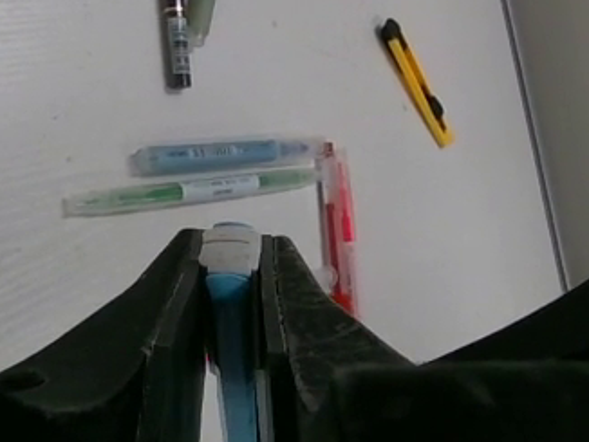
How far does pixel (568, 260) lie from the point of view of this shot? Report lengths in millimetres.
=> From where the picture was taken, pixel (568, 260) is about 692 millimeters away.
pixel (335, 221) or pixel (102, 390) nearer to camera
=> Of pixel (335, 221) and pixel (102, 390), the shallower in depth is pixel (102, 390).
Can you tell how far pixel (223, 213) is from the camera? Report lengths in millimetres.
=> From where the picture was taken, pixel (223, 213) is about 339 millimeters away.
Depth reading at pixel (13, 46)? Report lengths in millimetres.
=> Along the camera's viewing axis, pixel (13, 46) is 263 millimeters out.
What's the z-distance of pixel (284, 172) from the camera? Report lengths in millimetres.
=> The camera sees pixel (284, 172) at a depth of 367 millimeters.
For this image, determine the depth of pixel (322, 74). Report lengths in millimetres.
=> Relative to the camera, pixel (322, 74) sits at a depth of 400 millimeters.
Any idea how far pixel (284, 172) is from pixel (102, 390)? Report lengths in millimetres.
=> Taking depth into account, pixel (284, 172) and pixel (102, 390) are 302 millimeters apart.
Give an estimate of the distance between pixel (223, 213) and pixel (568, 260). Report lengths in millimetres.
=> distance from pixel (223, 213) to pixel (568, 260) is roughly 462 millimeters
